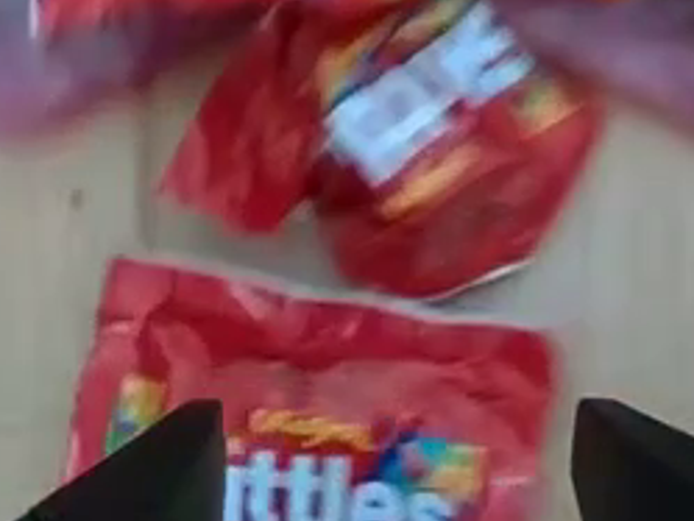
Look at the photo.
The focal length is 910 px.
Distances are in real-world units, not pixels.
Prompt: The point at (121,160) to the point at (257,433), how far? Round it.
Response: About 0.06 meters.

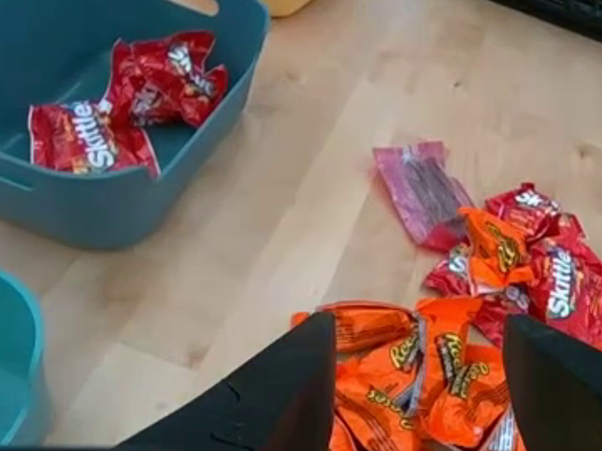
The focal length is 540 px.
Prompt: The point at (545,2) to the point at (267,364), how far? Round it.
Response: About 0.65 meters.

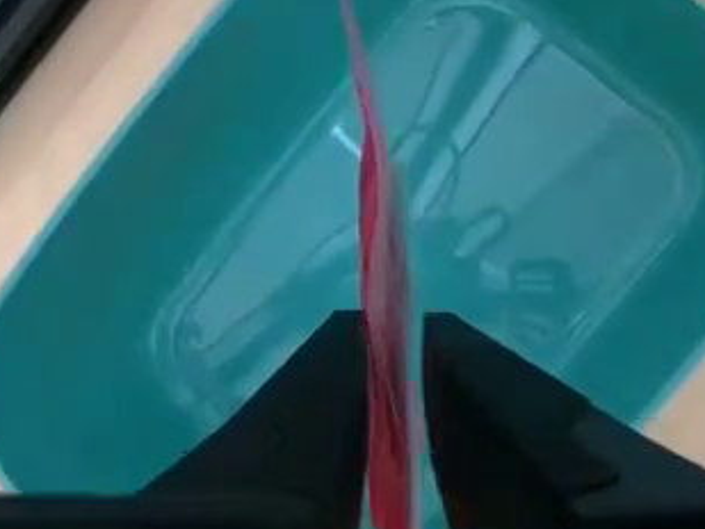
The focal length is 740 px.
Prompt: The point at (3,165) to the point at (443,391), how far? Round it.
Response: About 0.22 meters.

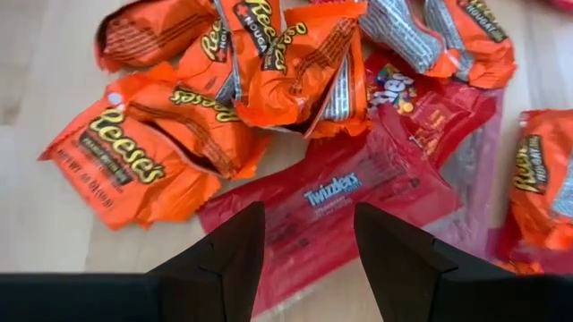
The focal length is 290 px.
Prompt: The point at (266,205) to the point at (453,122), how far? Round it.
Response: About 0.10 meters.

